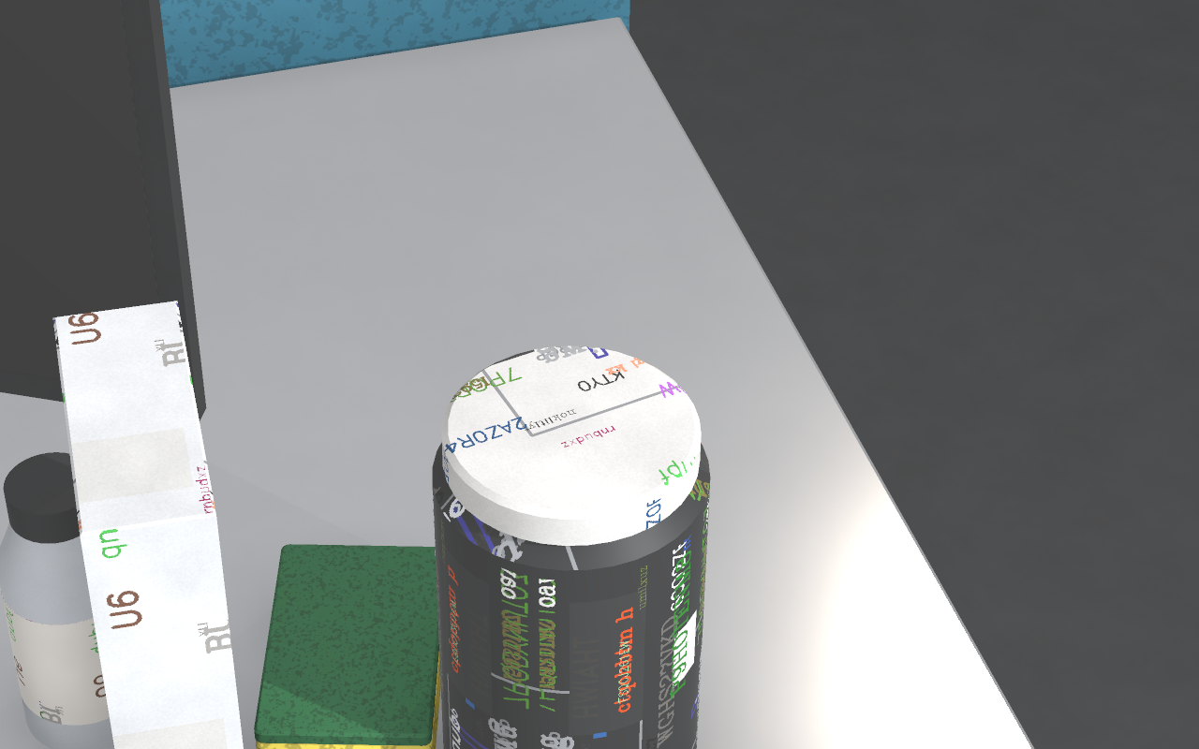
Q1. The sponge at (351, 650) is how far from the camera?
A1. Around 0.922 meters.

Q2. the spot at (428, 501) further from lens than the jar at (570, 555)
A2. Yes.

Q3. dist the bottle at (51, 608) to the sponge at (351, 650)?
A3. Around 0.108 meters.

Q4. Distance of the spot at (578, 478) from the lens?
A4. Around 0.803 meters.

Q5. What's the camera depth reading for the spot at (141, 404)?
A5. Around 0.756 meters.

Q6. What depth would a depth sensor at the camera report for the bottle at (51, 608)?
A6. Around 0.872 meters.

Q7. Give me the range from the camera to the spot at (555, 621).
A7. Around 0.816 meters.

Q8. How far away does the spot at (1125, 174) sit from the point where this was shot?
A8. Around 2.732 meters.

